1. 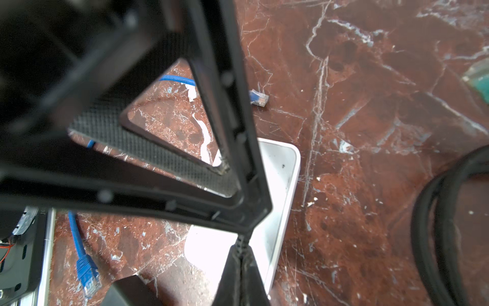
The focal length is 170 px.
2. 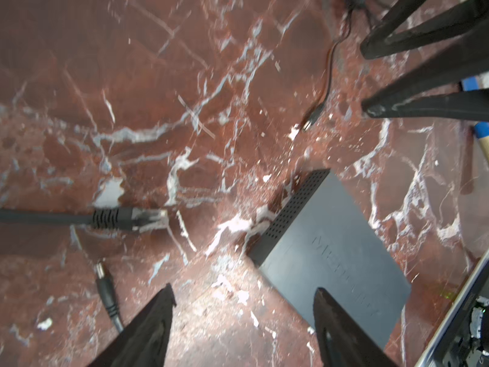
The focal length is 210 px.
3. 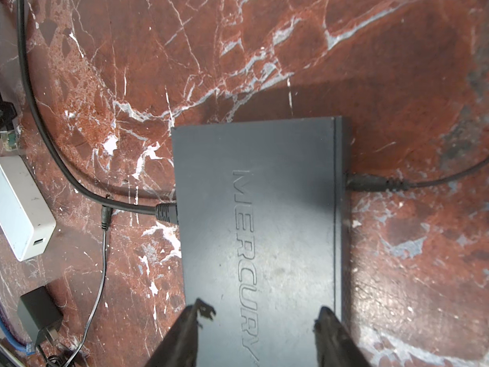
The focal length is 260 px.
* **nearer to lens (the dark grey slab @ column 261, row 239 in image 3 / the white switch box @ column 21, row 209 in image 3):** The dark grey slab
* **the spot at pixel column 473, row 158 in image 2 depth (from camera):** 33.4 cm
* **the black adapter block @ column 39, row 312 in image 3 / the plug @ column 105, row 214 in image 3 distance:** 18.3 cm
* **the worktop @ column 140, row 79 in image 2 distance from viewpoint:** 14.5 cm
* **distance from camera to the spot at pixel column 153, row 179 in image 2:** 14.7 cm
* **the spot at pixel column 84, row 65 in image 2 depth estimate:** 13.2 cm
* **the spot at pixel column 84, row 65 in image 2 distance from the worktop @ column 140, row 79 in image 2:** 3.3 cm
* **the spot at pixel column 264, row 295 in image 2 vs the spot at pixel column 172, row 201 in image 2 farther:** The spot at pixel column 264, row 295 in image 2
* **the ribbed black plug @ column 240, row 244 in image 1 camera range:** 8.8 cm
